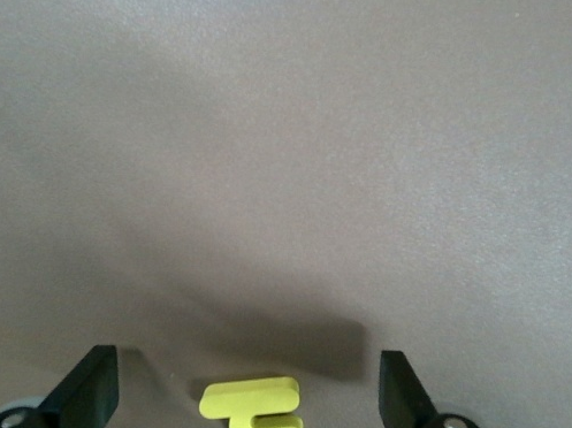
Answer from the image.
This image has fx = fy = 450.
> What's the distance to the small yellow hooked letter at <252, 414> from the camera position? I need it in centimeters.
14.9 cm
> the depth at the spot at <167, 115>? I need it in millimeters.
142 mm
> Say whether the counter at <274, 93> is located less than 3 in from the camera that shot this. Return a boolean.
false
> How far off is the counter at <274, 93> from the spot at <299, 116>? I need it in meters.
0.011 m
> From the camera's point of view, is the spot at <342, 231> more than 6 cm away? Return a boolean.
true
